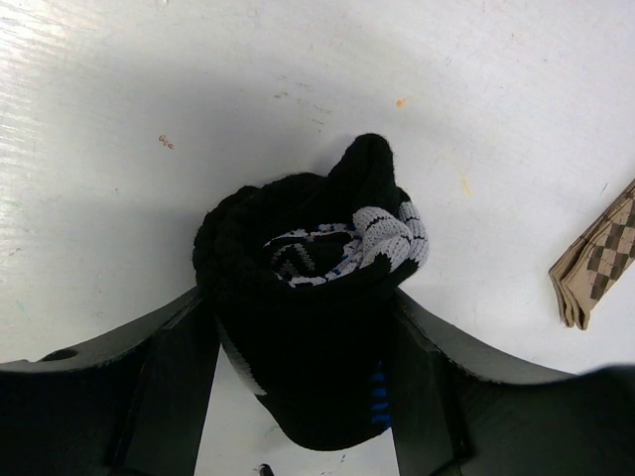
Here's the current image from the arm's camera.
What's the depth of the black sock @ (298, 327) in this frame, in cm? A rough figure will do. Looks like 11 centimeters.
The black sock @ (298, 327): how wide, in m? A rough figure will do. Close to 0.07 meters.
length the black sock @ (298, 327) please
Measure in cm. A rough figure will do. About 10 centimeters.
